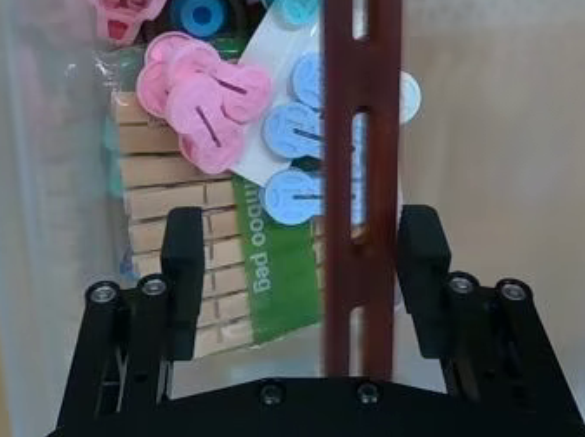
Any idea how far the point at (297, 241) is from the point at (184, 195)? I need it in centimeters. Somewhere around 6.1 centimeters.
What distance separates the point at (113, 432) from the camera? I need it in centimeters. Estimated at 11.6 centimeters.
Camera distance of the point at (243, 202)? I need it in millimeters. 320 millimeters.
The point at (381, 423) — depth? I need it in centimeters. About 12.0 centimeters.
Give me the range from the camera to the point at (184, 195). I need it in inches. Roughly 12.2 inches.
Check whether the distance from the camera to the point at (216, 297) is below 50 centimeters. Yes
